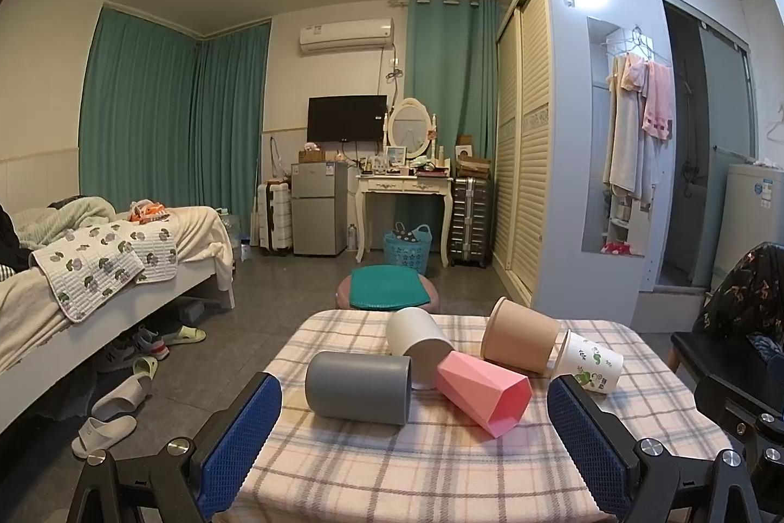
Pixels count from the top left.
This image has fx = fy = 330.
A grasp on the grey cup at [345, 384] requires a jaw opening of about 7 centimetres.
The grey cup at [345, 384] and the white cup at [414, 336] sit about 11 centimetres from each other.
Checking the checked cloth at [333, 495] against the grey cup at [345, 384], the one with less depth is the checked cloth.
